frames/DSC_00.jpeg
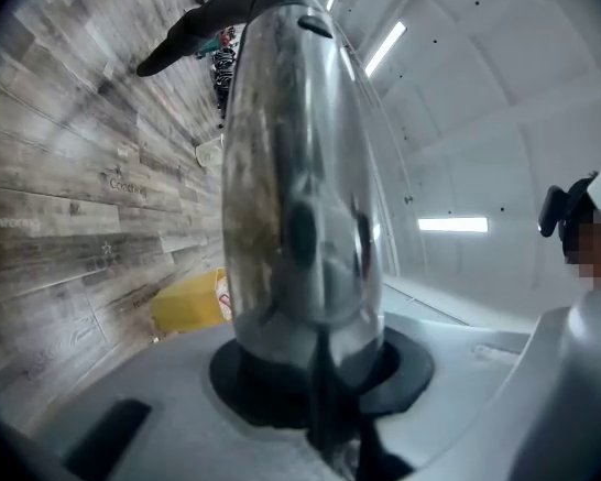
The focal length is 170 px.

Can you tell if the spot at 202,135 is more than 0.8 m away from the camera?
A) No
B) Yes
B
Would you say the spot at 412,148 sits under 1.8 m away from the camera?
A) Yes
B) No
B
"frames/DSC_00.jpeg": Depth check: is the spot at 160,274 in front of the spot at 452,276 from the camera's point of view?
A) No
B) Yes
B
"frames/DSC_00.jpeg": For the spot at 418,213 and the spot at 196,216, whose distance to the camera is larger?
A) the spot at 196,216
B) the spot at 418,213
B
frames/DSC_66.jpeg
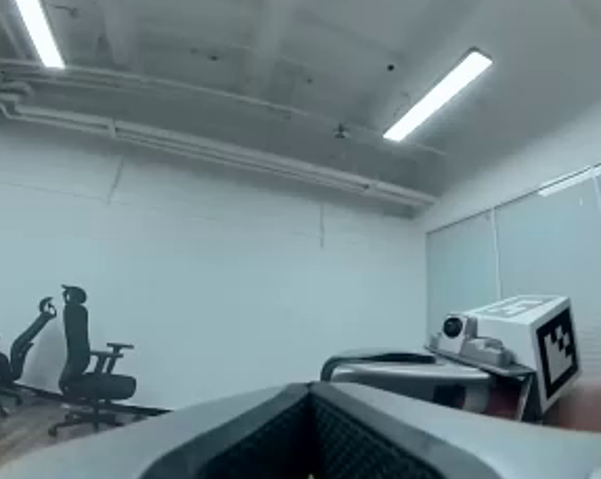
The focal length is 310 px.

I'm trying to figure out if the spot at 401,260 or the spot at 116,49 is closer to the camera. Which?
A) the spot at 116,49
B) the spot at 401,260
A
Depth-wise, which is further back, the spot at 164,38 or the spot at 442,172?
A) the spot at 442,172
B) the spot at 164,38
A
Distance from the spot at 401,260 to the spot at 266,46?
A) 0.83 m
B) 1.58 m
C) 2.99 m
C
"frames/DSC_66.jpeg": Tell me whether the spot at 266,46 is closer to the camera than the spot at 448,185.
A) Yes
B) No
A
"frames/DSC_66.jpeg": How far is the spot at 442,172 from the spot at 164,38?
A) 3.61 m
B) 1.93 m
A
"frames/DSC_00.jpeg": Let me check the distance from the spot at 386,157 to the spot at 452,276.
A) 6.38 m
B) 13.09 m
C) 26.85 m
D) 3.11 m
D
